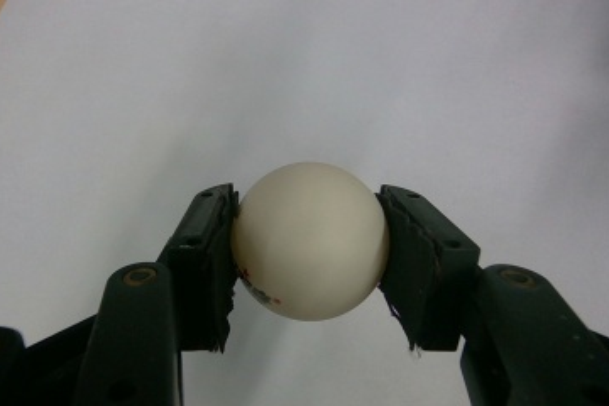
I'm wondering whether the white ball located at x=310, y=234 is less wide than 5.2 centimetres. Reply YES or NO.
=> YES
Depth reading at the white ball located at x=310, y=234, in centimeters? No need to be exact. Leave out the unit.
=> 7
